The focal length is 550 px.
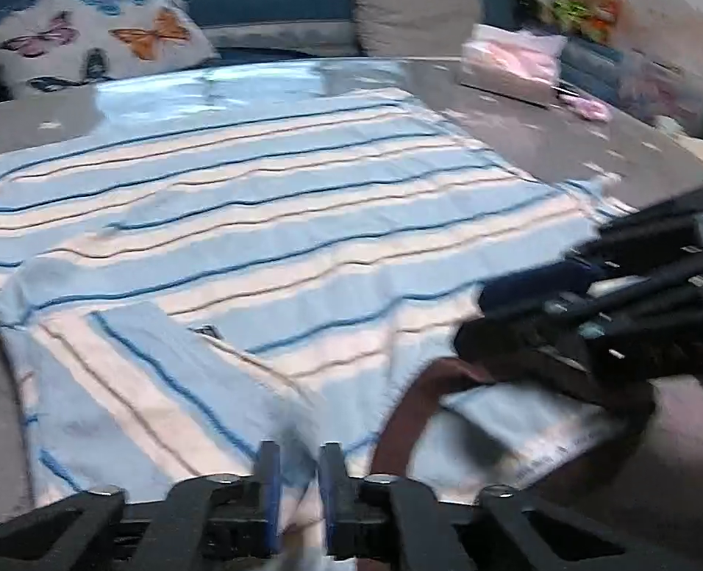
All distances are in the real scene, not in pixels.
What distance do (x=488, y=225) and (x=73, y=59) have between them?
1338 millimetres

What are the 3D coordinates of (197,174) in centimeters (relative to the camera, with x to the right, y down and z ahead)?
(-11.1, -8.2, 38.2)

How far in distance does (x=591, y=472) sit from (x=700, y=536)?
2.60 inches

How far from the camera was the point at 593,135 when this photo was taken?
59.2cm

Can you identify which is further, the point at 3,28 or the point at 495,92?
the point at 3,28

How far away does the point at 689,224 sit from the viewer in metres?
0.197

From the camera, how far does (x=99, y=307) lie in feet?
0.831

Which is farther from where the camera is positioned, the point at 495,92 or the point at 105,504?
the point at 495,92

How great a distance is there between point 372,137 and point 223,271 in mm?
228

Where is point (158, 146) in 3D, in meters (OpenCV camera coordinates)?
(-0.154, -0.115, 0.415)

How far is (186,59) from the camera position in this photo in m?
1.450

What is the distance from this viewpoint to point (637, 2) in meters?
1.880

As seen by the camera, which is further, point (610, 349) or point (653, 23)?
point (653, 23)

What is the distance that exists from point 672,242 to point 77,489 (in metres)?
0.251

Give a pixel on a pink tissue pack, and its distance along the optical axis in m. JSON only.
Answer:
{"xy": [513, 60], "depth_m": 0.629}

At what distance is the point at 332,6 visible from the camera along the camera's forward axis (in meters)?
1.905

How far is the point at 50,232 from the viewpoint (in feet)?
0.984

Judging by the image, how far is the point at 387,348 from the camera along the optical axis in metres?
0.256
